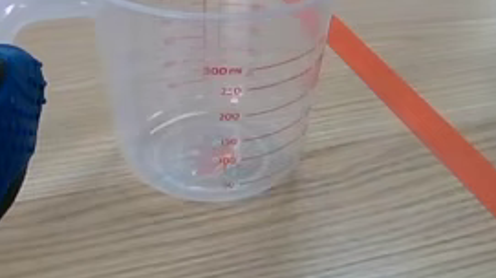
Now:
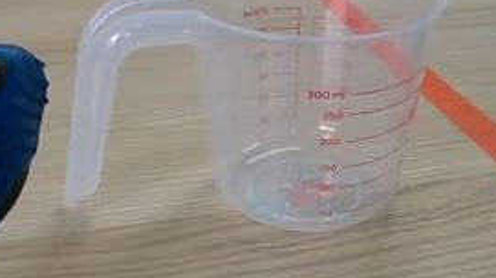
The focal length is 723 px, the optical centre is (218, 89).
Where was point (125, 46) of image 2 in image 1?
[19, 18]
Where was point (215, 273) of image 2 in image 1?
[117, 247]
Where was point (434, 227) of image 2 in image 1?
[338, 192]
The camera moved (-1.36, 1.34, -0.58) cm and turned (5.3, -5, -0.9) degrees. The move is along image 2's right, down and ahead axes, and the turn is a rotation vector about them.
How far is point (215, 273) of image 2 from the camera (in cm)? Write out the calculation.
Match in image 1: (117, 247)
Lens distortion: small
With the camera's turn undone = (117, 247) rotated by (-5.3, 5, 0.9) degrees = (176, 316)
Disparity in y = 316 - 273 = 43 px
Pixels from centre = 316 - 89 = 227 px
Depth = (focal length · move down - pixels from centre · move ahead) / disparity = (723 · 1.34 - 227 · (-0.58)) / 43 = (968.82 - (-131.66)) / 43 = 1100.48 / 43 = 25.6 cm
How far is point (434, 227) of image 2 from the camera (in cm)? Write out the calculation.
Match in image 1: (338, 192)
Lens distortion: small
With the camera's turn undone = (338, 192) rotated by (-5.3, 5, 0.9) degrees = (405, 266)
Disparity in y = 266 - 227 = 39 px
Pixels from centre = 266 - 89 = 177 px
Depth = (focal length · move down - pixels from centre · move ahead) / disparity = (723 · 1.34 - 177 · (-0.58)) / 39 = (968.82 - (-102.66)) / 39 = 1071.48 / 39 = 27.5 cm
